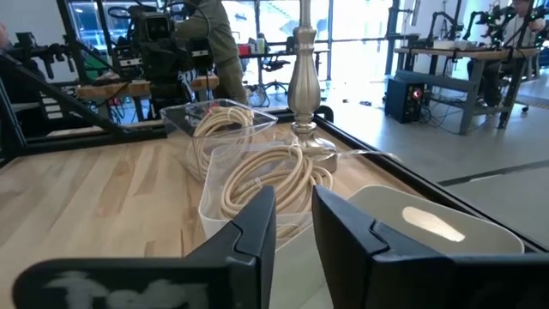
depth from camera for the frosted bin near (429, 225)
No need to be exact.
28cm.
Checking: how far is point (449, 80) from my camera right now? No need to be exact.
310cm.
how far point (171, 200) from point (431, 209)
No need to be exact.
36cm.
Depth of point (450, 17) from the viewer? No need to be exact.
336cm.
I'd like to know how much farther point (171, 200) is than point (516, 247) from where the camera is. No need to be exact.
23cm.
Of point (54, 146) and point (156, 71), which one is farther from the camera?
Point (54, 146).
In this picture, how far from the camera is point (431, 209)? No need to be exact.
27cm.
